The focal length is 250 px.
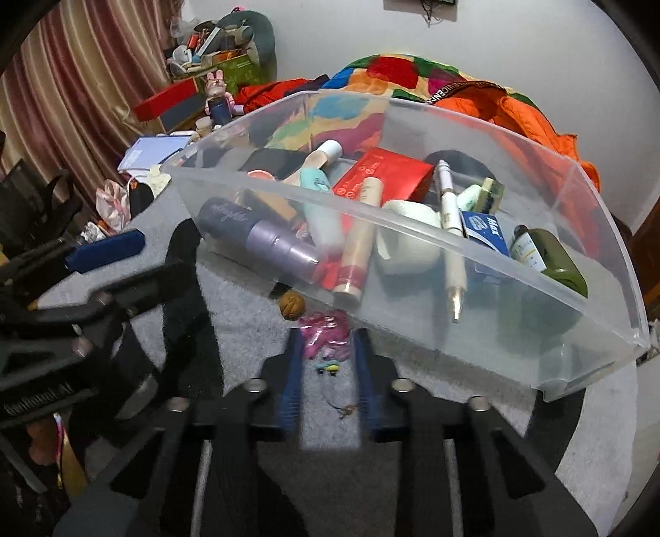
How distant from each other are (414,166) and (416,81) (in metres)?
0.624

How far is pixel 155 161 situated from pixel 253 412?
34.03 inches

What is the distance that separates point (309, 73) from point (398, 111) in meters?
1.755

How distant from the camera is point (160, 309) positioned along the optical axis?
14.2cm

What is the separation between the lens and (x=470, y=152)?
16.4cm

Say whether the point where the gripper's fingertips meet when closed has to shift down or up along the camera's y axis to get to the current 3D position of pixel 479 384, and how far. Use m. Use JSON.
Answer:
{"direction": "down", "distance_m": 0.020}

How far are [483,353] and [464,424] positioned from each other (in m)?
0.052

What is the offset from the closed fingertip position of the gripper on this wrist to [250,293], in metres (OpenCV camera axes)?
(-0.045, -0.025, 0.018)

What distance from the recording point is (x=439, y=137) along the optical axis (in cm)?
16.9

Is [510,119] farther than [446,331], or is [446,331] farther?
[510,119]

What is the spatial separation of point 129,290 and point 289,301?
0.081 m

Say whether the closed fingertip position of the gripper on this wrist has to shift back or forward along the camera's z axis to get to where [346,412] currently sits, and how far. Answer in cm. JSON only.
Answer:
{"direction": "back", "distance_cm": 2.5}

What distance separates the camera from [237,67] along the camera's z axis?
3.736 ft

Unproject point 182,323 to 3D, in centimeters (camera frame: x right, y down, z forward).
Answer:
(-8.6, 3.0, 13.5)

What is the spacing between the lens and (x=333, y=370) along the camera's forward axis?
116 mm

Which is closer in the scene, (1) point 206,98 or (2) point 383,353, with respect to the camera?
(2) point 383,353

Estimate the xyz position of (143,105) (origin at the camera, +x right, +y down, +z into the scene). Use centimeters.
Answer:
(-77.2, -71.9, 69.5)

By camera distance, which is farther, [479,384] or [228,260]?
[228,260]

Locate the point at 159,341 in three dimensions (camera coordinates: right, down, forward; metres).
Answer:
(-0.100, 0.041, 0.127)

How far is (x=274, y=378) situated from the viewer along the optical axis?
0.084 m

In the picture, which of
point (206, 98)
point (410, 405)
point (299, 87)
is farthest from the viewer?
point (206, 98)

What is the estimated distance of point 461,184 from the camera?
189 mm

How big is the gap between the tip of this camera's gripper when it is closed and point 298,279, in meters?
0.037

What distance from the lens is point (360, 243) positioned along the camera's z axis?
86 mm

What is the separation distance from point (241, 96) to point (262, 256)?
122.3cm

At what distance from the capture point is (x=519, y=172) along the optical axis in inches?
5.87

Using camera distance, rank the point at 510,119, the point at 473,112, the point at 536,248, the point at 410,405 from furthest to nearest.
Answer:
the point at 473,112
the point at 510,119
the point at 536,248
the point at 410,405
